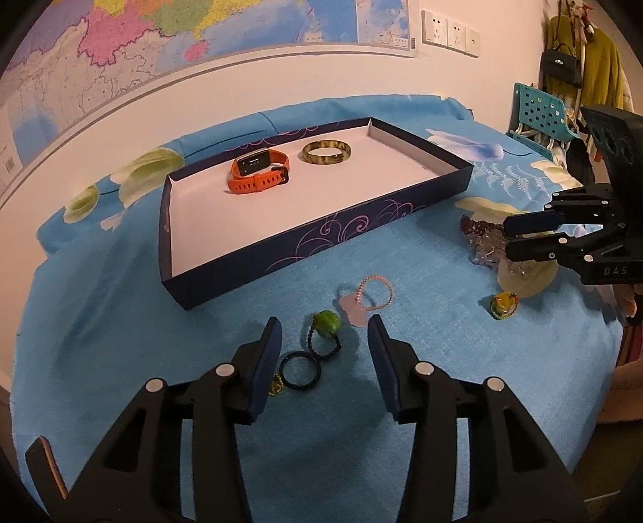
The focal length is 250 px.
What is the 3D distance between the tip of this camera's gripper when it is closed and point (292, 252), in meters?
0.057

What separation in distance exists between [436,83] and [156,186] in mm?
627

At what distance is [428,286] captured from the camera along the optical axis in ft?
0.512

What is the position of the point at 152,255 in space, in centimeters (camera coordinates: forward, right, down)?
(18.7, -15.6, -0.4)

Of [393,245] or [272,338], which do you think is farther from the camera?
[393,245]

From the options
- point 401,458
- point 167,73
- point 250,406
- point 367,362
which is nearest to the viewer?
point 250,406

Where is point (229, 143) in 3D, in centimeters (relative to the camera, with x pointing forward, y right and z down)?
(32.5, -14.2, -17.4)

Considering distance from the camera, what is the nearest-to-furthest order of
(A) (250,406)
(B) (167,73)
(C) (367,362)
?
(A) (250,406) → (C) (367,362) → (B) (167,73)

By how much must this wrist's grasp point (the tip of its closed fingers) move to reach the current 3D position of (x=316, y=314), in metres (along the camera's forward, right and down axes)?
(0.006, -0.004, -0.004)

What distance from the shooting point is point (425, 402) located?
2.52 inches

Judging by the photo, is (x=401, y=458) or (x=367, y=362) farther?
(x=367, y=362)

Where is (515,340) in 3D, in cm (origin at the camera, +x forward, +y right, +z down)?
(12.0, 12.6, 5.4)

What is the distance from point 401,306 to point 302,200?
134 millimetres

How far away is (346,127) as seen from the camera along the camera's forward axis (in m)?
0.318

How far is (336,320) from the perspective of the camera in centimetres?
13.3

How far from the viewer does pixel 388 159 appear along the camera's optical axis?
28.2 centimetres

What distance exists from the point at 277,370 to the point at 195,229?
6.04 inches

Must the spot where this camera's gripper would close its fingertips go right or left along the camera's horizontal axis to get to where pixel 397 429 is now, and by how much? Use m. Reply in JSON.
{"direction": "right", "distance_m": 0.037}

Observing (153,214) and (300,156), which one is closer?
(153,214)

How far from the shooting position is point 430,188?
196mm

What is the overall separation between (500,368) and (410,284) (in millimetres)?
84

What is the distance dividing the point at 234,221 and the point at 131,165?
24.4 centimetres

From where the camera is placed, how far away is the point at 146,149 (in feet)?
0.917

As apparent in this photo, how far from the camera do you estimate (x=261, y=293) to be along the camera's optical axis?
0.159 m

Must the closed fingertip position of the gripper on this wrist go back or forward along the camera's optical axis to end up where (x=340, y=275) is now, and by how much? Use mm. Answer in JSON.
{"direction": "forward", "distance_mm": 36}

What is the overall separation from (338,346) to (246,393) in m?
0.069

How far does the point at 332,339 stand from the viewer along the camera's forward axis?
5.33 inches
